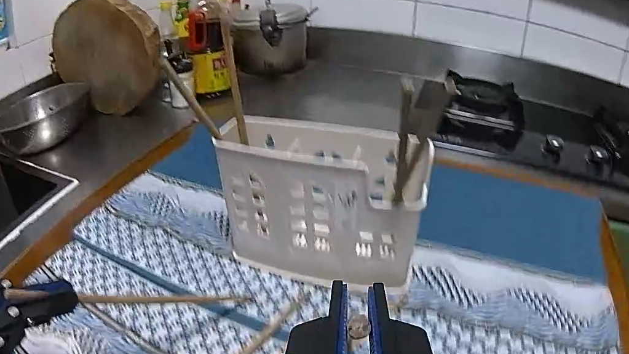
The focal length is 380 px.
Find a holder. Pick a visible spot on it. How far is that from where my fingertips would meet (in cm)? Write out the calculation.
Where the fingertips would meet: pixel (355, 303), depth ≈ 12.9 cm
Holder: pixel (323, 210), depth ≈ 32.8 cm
Ahead = object depth − fingertip depth = 32.8 − 12.9 = 19.9 cm
Right of the fingertips ≈ -2.5 cm
Down from the fingertips ≈ -2.6 cm
Total distance = √(ahead² + right² + down²) = √(19.9² + (-2.5)² + (-2.6)²) = 20.2 cm
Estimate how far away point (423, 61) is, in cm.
105.0
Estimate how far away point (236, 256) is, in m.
0.402
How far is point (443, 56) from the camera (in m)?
1.026
